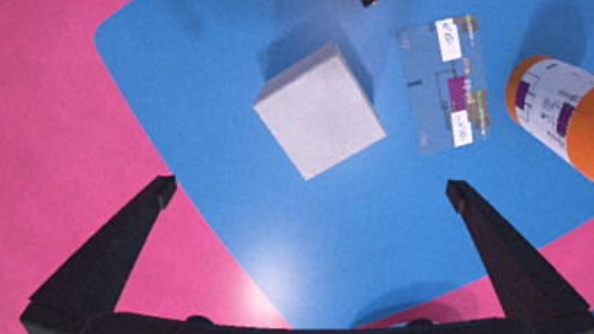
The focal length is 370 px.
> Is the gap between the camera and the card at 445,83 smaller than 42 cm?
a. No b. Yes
b.
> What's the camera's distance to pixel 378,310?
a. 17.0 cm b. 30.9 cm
b.
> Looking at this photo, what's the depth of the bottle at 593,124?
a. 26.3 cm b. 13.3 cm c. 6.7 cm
b.
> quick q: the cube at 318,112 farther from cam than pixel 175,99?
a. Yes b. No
b.
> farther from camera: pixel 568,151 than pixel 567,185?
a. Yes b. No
b.
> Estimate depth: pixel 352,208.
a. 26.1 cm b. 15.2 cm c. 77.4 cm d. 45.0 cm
a.
